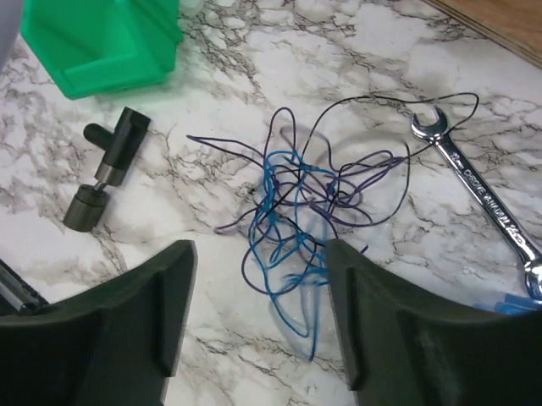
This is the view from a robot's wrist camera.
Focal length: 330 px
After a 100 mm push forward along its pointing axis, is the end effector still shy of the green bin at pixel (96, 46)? yes
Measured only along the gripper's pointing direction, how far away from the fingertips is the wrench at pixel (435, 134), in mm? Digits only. 106
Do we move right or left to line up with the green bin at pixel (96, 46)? left
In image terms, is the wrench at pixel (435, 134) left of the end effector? no
